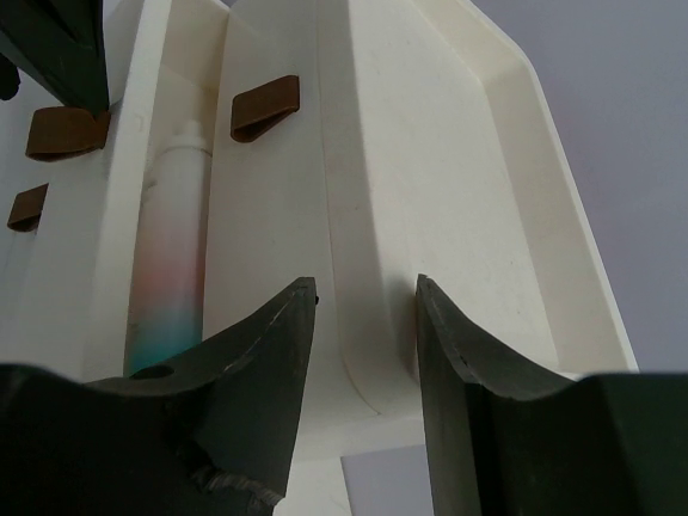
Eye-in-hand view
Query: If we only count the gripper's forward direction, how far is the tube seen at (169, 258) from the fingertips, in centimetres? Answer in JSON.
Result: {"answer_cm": 3.8}
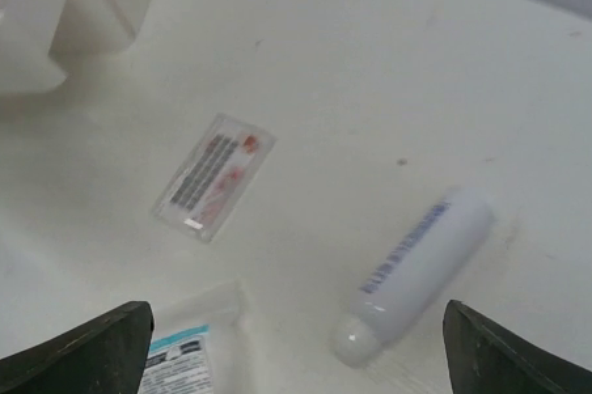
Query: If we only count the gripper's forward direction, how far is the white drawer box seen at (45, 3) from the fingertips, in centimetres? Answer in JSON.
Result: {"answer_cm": 37.0}
